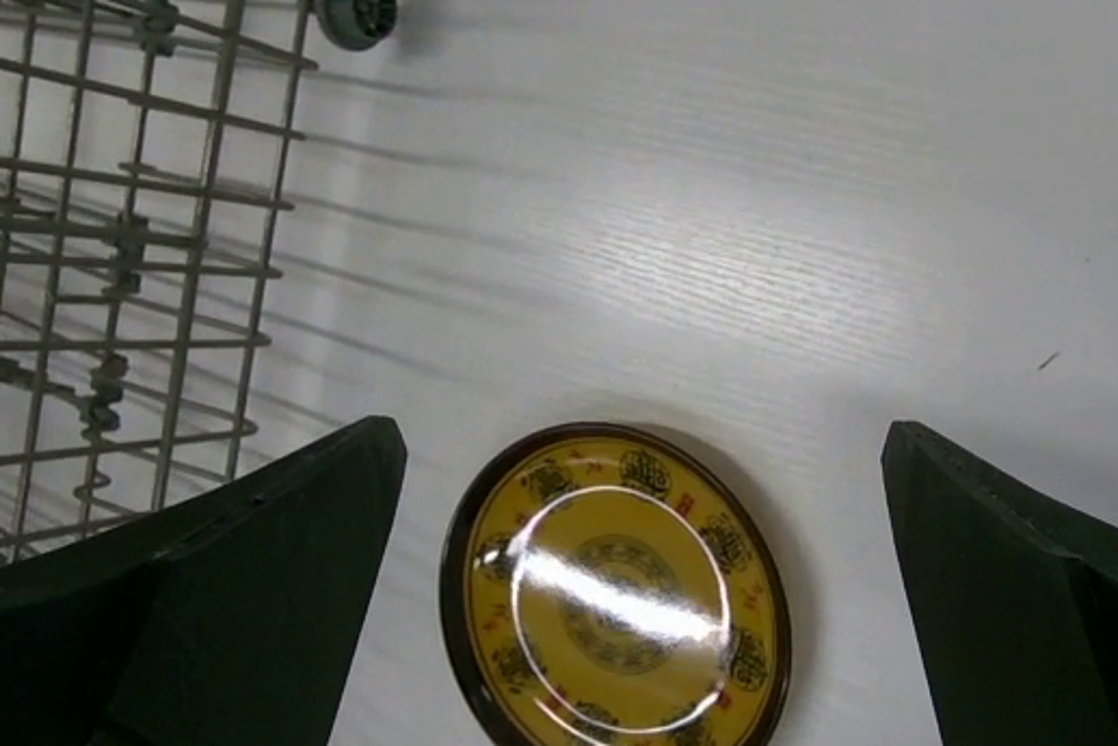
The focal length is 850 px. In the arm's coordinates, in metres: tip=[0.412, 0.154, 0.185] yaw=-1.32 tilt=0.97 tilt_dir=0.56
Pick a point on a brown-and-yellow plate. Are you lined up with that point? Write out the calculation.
Brown-and-yellow plate: at (617, 608)
Spot straight below the gripper: (849, 400)
Gap right in the image ≈ -0.091 m
Gap up in the image ≈ -0.083 m
Image right, in the arm's axes = (cos(yaw), sin(yaw)) = (cos(-1.32), sin(-1.32)) = (0.248, -0.969)
Image up, in the arm's axes = (-sin(yaw), cos(yaw)) = (0.969, 0.248)
Move = gap right × image right + gap up × image up = -0.091 × (0.248, -0.969) + (-0.083) × (0.969, 0.248) = (-0.103, 0.068) m
Target = tip + move = (0.412, 0.154) + (-0.103, 0.068) = (0.309, 0.222) m
Length of the move = √((-0.103)² + 0.068²) = 0.123 m
Lined up (within 0.02 m)? 0.123 ≥ 0.02, so no
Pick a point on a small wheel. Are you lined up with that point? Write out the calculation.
Small wheel: at (353, 3)
Spot straight below the gripper: (849, 400)
Gap right in the image ≈ -0.193 m
Gap up in the image ≈ 0.159 m
Image right, in the arm's axes = (cos(yaw), sin(yaw)) = (cos(-1.32), sin(-1.32)) = (0.248, -0.969)
Image up, in the arm's axes = (-sin(yaw), cos(yaw)) = (0.969, 0.248)
Move = gap right × image right + gap up × image up = -0.193 × (0.248, -0.969) + 0.159 × (0.969, 0.248) = (0.106, 0.226) m
Target = tip + move = (0.412, 0.154) + (0.106, 0.226) = (0.518, 0.380) m
Length of the move = √(0.106² + 0.226²) = 0.250 m
Lined up (within 0.02 m)? 0.250 ≥ 0.02, so no
